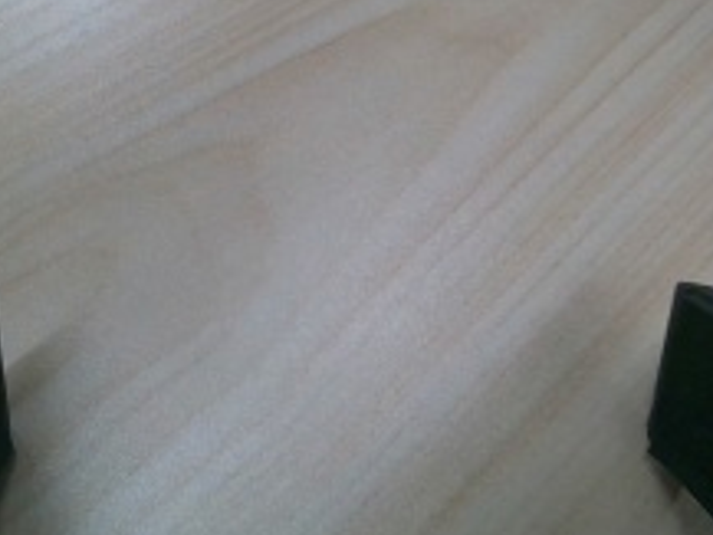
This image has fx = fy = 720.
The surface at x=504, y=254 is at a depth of 11.9 centimetres.
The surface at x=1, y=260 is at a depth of 10.7 centimetres.
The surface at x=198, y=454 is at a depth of 9.8 centimetres.
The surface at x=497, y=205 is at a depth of 12.3 centimetres.
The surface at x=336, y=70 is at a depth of 13.2 centimetres.
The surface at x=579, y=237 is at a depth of 12.2 centimetres.
